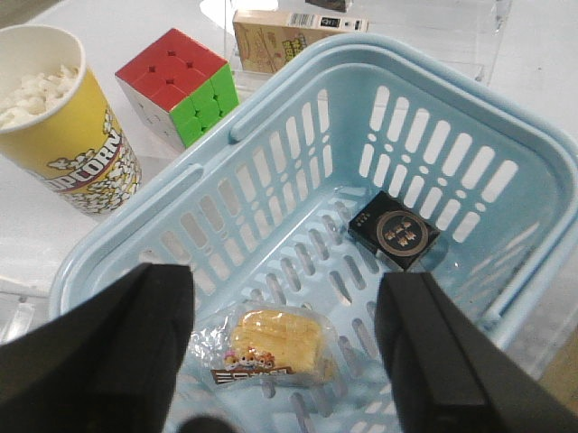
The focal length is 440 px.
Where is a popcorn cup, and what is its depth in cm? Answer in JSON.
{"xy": [70, 144], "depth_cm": 38.6}
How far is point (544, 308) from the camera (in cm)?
41.8
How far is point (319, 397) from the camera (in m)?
0.38
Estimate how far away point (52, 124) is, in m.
0.36
